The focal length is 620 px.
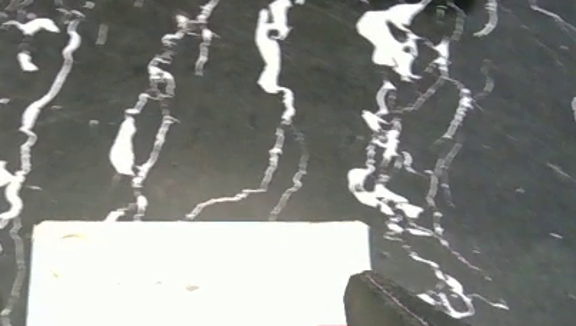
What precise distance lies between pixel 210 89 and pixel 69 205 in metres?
0.080

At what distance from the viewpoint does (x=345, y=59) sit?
11.34 inches

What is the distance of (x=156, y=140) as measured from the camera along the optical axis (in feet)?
0.846

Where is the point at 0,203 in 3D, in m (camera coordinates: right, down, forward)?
(-0.116, 0.016, 0.237)

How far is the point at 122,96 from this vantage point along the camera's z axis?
0.266 m

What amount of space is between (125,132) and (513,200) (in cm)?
16.2

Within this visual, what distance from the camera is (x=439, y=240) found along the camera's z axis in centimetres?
25.2

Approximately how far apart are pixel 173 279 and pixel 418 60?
157 millimetres

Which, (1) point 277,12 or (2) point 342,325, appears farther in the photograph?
(1) point 277,12

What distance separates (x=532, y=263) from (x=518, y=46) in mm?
104

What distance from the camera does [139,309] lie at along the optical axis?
0.193 meters

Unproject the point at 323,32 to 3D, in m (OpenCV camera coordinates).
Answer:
(0.015, -0.059, 0.294)

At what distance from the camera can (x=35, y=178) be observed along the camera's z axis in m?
0.244

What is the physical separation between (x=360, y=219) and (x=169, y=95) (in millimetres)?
97

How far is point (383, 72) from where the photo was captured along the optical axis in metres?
0.287

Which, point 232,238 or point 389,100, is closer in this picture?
point 232,238

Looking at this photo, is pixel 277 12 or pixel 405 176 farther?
pixel 277 12

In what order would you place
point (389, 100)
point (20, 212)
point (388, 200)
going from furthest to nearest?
point (389, 100) → point (388, 200) → point (20, 212)

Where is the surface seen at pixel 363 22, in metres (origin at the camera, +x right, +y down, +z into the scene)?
(0.033, -0.064, 0.299)

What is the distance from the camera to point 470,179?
0.875 feet

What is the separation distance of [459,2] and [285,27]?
0.276 ft

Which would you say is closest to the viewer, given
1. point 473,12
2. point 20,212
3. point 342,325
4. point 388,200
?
point 342,325

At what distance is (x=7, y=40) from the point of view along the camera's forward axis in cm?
27.3
